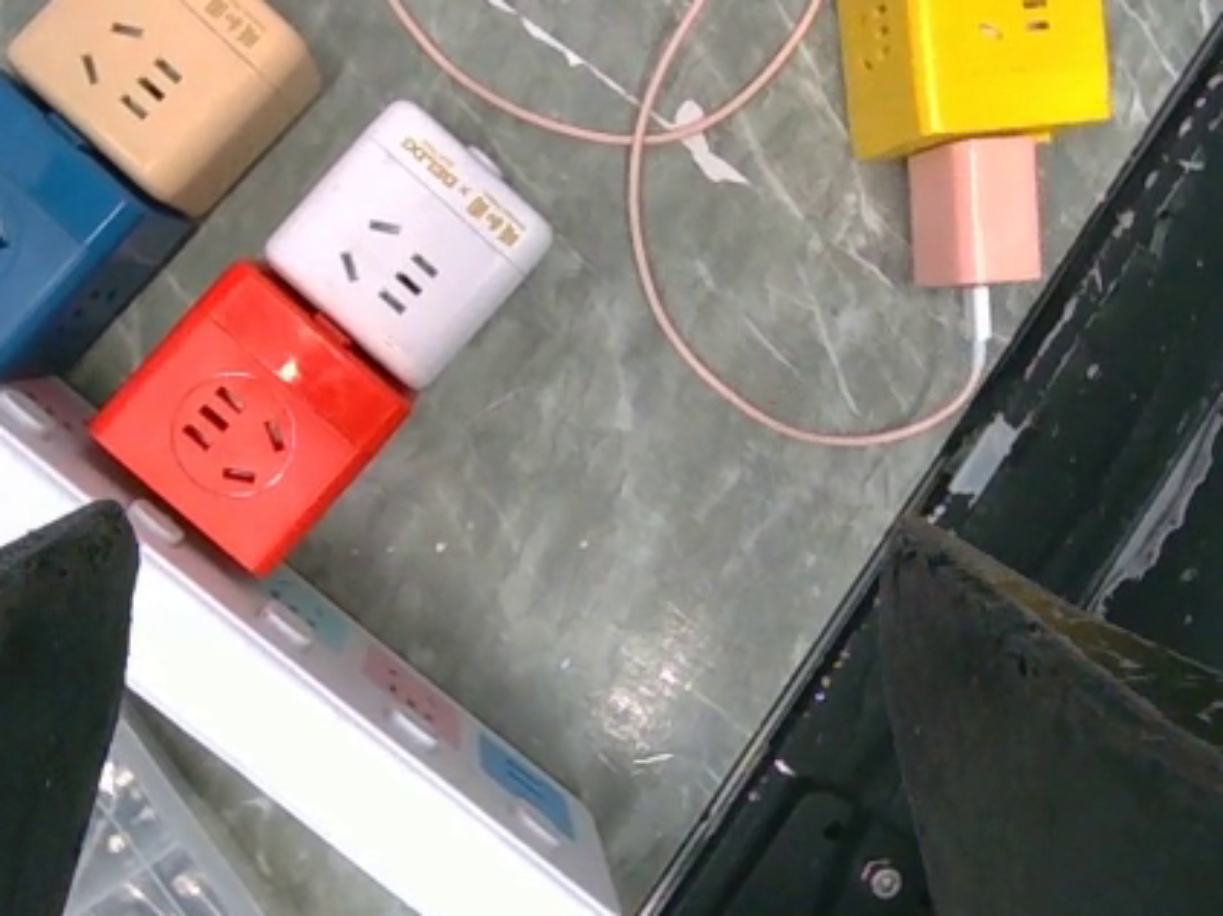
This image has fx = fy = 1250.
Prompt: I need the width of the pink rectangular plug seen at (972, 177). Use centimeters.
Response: 3.6 centimeters

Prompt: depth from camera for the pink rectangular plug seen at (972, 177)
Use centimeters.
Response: 36.0 centimeters

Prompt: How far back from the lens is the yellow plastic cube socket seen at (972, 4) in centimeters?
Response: 34.8 centimeters

